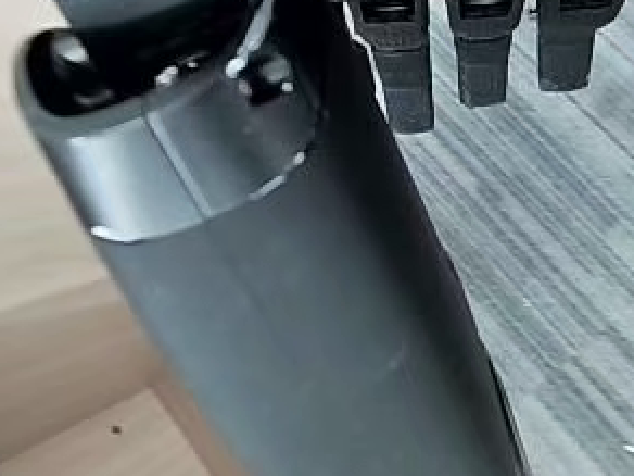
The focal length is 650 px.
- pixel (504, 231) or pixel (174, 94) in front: pixel (174, 94)
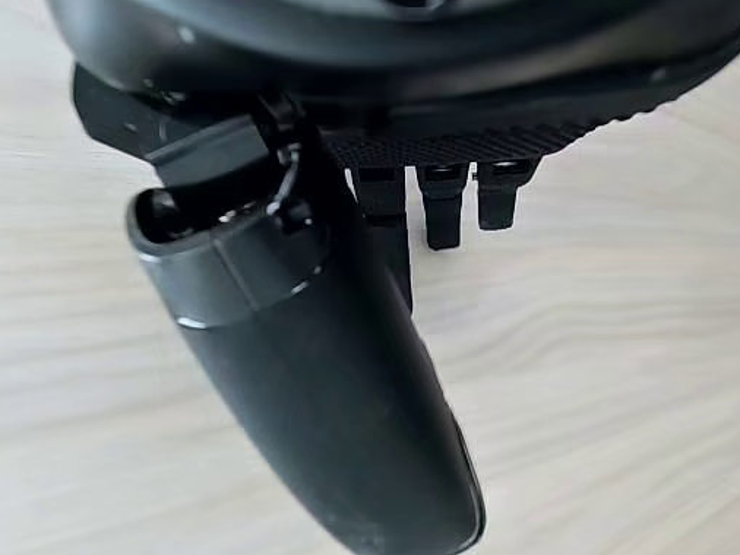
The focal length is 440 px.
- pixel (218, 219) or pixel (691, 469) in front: pixel (218, 219)
